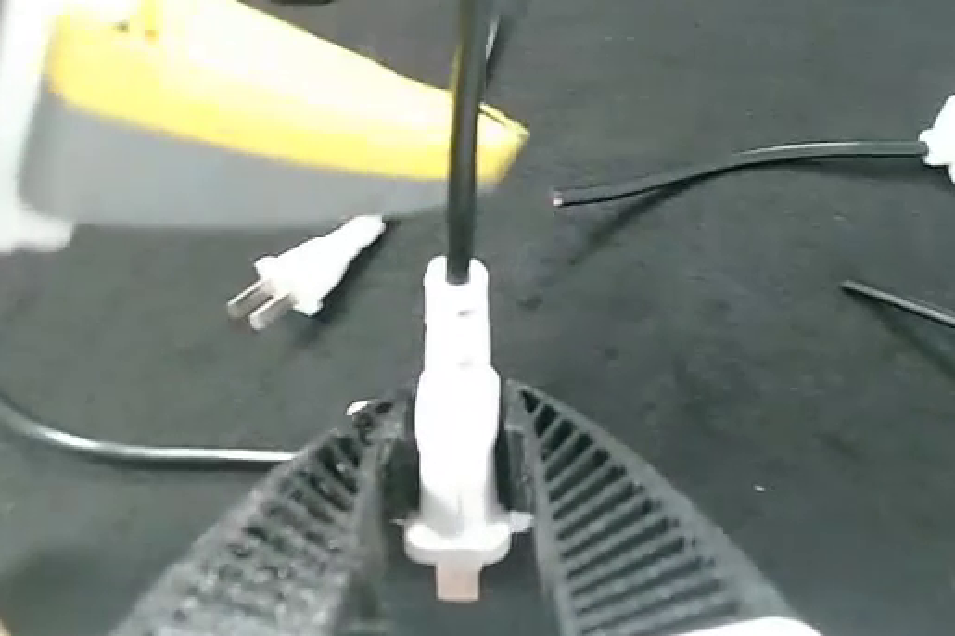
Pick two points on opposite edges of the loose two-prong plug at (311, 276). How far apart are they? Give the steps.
True span ~ 1.9 cm
Edge pixels: (297, 246), (323, 303)
Span in pixels = sqrt((323 - 297)**2 + (303 - 246)**2) = 63 px
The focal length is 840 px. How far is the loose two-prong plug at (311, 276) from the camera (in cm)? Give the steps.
Distance = focal length * true span / span in pixels = 840 * 1.9 / 63 = 25.3 cm
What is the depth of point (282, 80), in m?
0.10
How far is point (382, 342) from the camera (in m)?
0.25
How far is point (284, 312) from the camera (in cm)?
25.3
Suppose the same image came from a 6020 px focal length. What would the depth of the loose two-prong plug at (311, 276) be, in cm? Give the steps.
Distance = focal length * true span / span in pixels = 6020 * 1.9 / 63 = 181.6 cm
